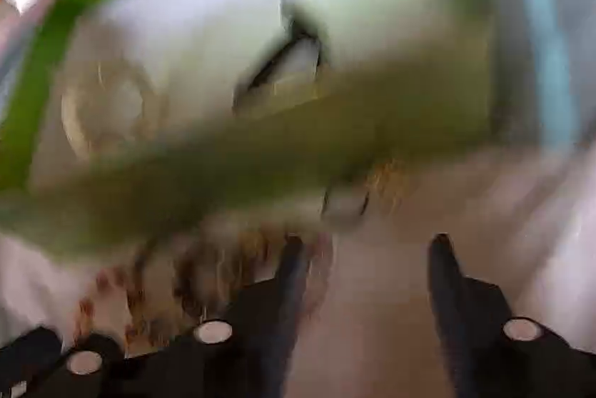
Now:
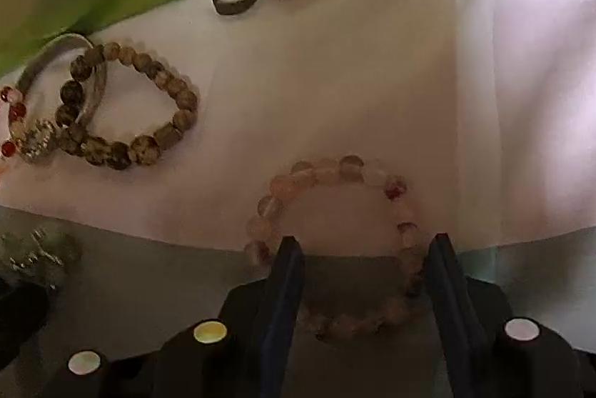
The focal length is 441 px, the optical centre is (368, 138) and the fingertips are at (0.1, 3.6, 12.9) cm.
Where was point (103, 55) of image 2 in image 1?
[218, 256]
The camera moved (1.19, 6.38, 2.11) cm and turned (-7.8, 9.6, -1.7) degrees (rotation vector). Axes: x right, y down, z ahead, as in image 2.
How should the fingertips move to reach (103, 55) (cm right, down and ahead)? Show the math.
Same point in image 1: (218, 256)
Lens distortion: too large to triangulate
Depth by eye ≈ 16.3 cm
Right of the camera ≈ -11.4 cm
Down from the camera ≈ -3.6 cm
From the fingertips = (right, down, depth) - fingertips = (-11.4, -3.6, 16.3) - (0.1, 3.6, 12.9) = (-11.5, -7.2, 3.4) cm
Would the fingertips close on that exact spot? no
